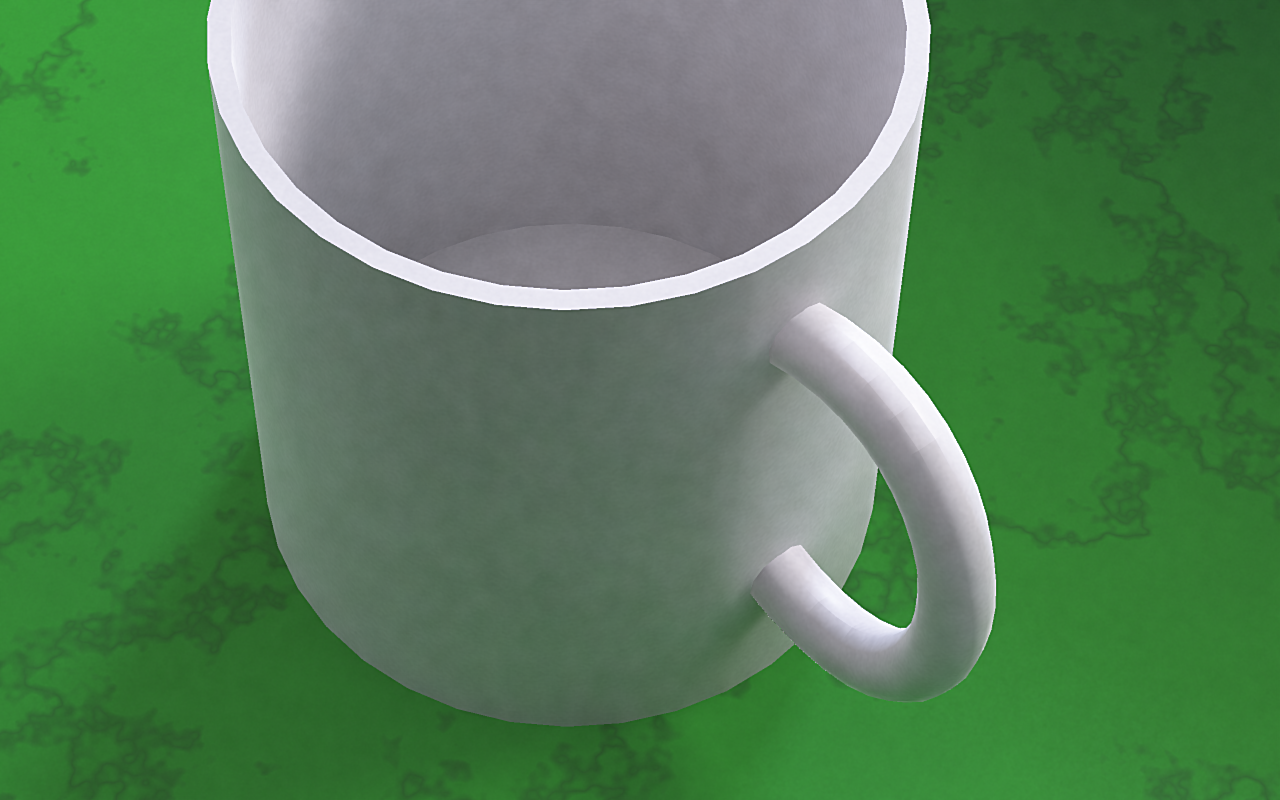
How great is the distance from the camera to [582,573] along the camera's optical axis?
0.443 m

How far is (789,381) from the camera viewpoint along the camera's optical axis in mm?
424

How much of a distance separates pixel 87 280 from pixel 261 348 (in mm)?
85

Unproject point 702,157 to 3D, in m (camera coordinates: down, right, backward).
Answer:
(-0.037, 0.009, -0.503)

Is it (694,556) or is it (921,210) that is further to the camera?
(921,210)

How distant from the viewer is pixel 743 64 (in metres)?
0.481

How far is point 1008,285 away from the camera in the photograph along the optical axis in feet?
1.716

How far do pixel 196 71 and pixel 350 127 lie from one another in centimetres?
7.2

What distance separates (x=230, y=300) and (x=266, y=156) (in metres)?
0.112

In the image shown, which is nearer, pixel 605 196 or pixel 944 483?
pixel 944 483

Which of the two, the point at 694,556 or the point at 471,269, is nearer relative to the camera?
the point at 694,556

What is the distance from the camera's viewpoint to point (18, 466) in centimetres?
50.0

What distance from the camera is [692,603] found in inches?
17.91

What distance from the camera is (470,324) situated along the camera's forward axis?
0.401m

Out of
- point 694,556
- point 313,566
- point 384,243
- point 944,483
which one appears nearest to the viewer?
point 944,483

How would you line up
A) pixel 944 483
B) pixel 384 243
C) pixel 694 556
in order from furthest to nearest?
pixel 384 243, pixel 694 556, pixel 944 483

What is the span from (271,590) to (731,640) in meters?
0.070

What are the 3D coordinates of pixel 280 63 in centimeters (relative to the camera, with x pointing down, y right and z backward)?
(-4.6, -4.9, -45.3)

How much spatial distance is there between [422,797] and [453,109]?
103 mm

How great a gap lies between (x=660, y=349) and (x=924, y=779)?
9.7 cm

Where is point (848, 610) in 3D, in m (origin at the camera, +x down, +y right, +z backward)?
(0.029, 0.028, -0.454)

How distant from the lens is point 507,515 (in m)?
0.432

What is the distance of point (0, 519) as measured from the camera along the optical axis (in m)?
0.495
